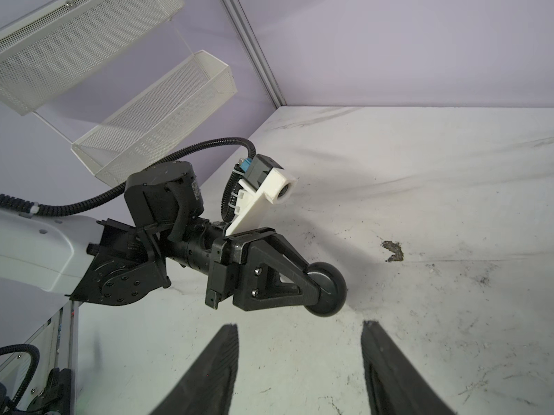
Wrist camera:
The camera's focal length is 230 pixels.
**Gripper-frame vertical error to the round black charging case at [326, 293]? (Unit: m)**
0.083 meters down

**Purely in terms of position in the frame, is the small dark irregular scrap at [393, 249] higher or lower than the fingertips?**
higher

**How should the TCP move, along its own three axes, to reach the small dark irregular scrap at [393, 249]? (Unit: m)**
0.117 meters right, 0.088 meters down, 0.171 meters forward

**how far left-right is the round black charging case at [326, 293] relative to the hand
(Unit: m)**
0.026 meters right

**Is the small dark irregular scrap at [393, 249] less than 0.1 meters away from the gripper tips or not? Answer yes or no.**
no

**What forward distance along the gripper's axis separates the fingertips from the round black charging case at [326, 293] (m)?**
around 0.101 meters

